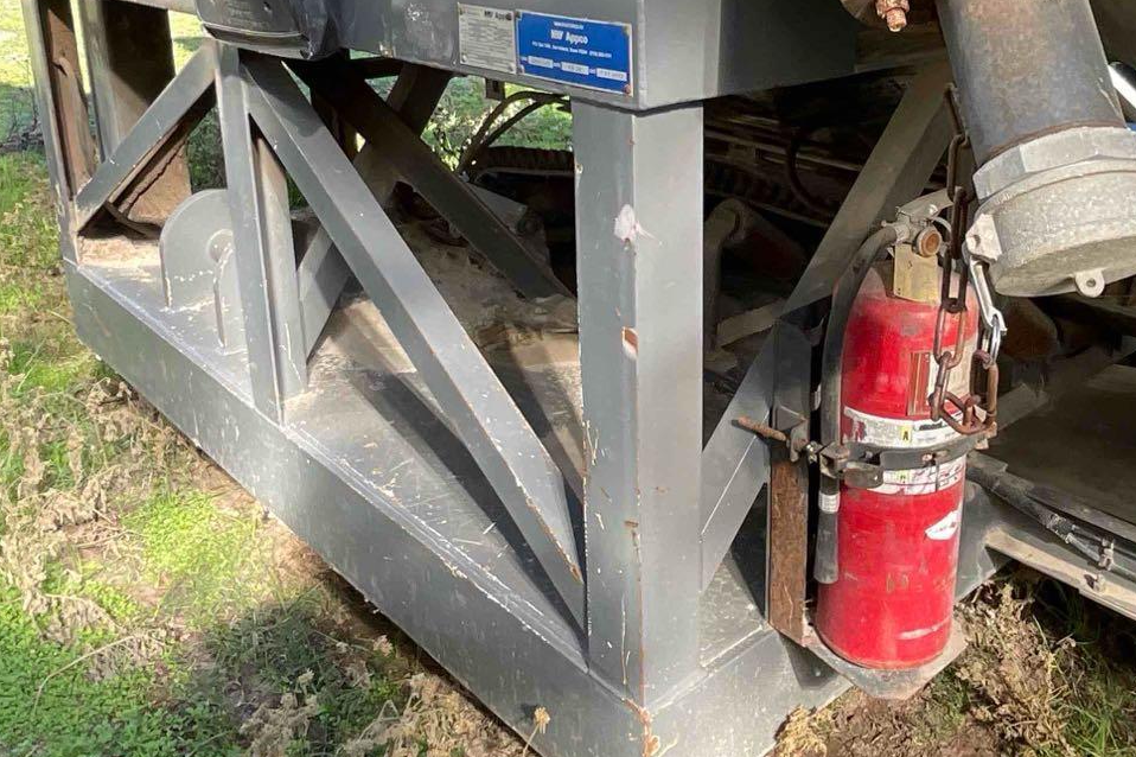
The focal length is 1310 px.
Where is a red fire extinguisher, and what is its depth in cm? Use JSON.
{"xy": [893, 479], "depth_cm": 163.3}
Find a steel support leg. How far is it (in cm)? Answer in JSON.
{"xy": [642, 387], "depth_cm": 153.6}
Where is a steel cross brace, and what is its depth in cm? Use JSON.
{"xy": [414, 320], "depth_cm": 189.1}
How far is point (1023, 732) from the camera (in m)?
2.064
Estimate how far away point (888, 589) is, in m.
1.698
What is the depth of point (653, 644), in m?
1.650
